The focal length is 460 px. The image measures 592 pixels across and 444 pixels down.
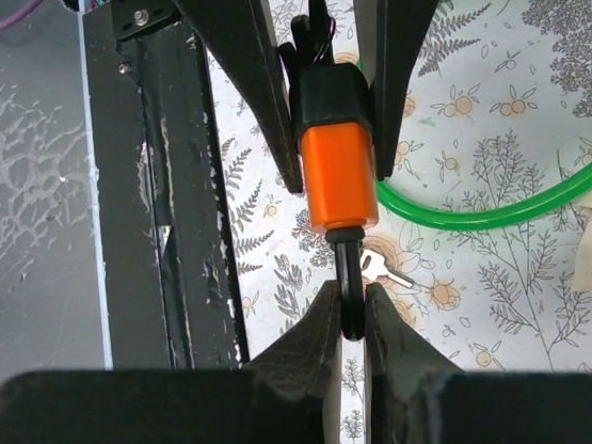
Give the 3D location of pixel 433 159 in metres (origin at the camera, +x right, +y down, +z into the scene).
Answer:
(0.097, -0.044, 0.316)

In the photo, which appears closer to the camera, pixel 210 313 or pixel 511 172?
pixel 511 172

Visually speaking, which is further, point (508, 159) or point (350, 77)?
point (508, 159)

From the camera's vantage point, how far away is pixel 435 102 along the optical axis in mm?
322

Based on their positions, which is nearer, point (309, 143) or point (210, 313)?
point (309, 143)

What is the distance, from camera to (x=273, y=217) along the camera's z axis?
0.363 metres

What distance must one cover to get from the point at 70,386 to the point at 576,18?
1.174ft

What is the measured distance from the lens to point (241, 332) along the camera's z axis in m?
0.358

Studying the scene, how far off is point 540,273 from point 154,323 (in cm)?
29.7

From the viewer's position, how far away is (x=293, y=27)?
0.465ft

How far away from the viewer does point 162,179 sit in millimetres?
413

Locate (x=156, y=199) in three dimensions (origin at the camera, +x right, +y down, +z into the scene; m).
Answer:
(-0.117, -0.019, 0.413)

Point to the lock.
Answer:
[336, 181]

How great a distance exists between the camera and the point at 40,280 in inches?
17.82

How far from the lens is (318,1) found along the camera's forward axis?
14.0 cm

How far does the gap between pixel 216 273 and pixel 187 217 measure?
5.6 cm

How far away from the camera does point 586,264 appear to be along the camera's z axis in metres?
0.244

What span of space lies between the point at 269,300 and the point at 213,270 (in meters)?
0.055

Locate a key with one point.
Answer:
(371,267)
